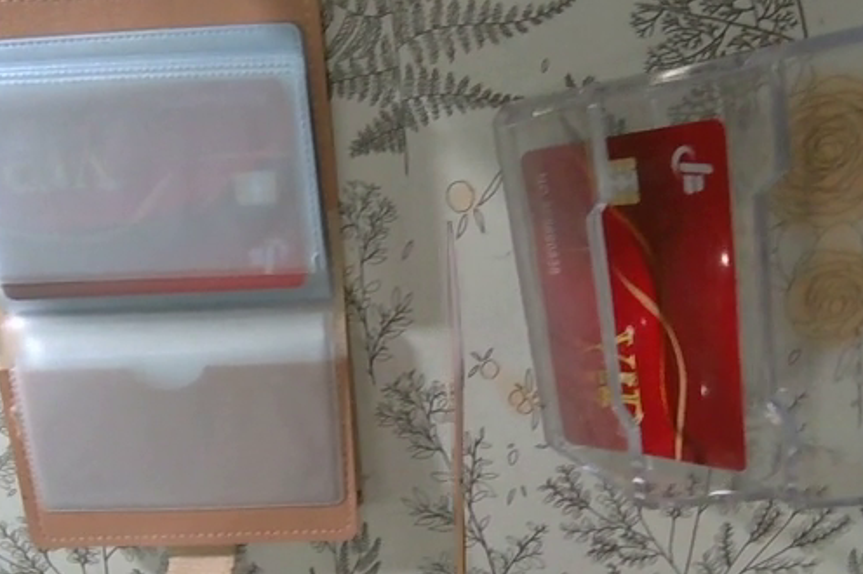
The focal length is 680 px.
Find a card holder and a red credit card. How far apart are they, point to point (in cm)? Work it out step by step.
Card holder: at (131, 164), depth ≈ 17.6 cm
Red credit card: at (668, 221), depth ≈ 15.8 cm
Gap in the image plane ≈ 13.6 cm
Depth gap = 17.6 − 15.8 = 1.8 cm
Total distance = √(gap in the image plane² + depth gap²) = √(13.6² + 1.8²) = 13.7 cm
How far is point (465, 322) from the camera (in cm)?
20.5
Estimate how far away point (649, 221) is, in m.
0.162
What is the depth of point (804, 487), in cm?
22.4
